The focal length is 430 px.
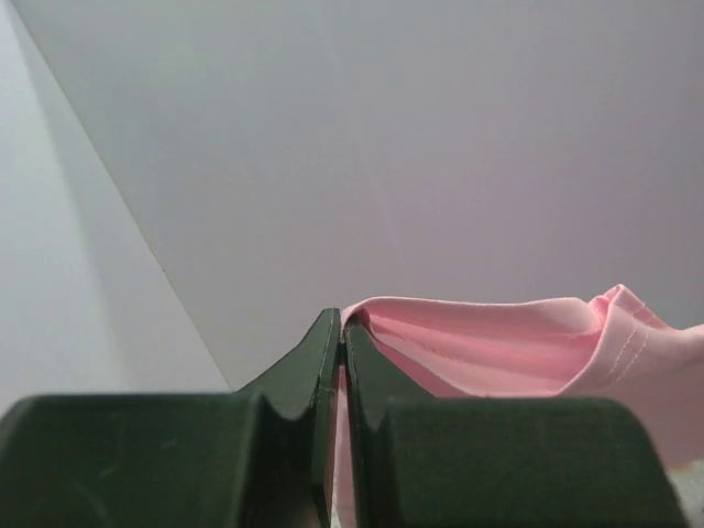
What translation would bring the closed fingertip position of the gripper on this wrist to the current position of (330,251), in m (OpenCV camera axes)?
(-0.020, -0.046, 0.582)

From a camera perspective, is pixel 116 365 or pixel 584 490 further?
pixel 116 365

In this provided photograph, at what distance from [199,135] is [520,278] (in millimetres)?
590

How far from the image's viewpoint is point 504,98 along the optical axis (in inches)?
26.00

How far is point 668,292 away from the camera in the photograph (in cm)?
78.7

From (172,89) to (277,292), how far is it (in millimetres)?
357

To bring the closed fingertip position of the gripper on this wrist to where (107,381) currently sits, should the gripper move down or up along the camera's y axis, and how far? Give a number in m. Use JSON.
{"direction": "down", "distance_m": 0.115}

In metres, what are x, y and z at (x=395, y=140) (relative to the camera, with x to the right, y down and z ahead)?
(0.082, -0.200, 0.676)

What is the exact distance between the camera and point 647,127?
0.682m

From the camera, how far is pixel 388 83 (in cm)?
64.9

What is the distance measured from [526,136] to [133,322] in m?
0.652

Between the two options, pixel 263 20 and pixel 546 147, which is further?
pixel 546 147

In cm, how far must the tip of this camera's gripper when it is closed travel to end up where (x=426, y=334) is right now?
3.3

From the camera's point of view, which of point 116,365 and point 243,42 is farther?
point 243,42

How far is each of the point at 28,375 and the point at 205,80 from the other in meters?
0.457

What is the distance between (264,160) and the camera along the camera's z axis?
67.8 cm

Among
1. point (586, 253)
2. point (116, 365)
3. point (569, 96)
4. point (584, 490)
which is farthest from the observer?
point (586, 253)

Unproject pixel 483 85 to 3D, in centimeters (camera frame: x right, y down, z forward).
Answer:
(21.3, -27.8, 65.3)

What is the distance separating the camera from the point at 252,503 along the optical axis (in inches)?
1.23

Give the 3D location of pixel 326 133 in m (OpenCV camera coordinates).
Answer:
(-0.027, -0.208, 0.669)

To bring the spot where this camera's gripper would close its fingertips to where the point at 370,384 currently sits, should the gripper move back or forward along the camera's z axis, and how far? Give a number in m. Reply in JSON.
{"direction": "back", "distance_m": 0.066}

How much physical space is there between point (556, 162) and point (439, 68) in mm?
244

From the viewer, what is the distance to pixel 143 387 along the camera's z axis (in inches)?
22.04

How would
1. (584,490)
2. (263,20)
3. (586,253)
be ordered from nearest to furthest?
(584,490), (263,20), (586,253)

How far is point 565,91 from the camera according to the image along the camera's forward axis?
660 millimetres

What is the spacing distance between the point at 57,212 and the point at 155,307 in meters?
0.196

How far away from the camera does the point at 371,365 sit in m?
0.094
